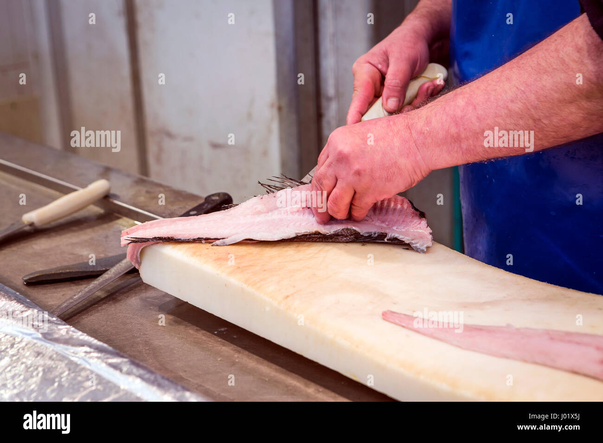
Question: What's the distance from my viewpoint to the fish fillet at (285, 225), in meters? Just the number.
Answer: 0.975

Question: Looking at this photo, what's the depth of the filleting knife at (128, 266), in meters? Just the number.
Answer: 0.988

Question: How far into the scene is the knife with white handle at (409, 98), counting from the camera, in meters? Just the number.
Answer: 1.058

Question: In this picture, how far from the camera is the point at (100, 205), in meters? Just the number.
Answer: 1.202

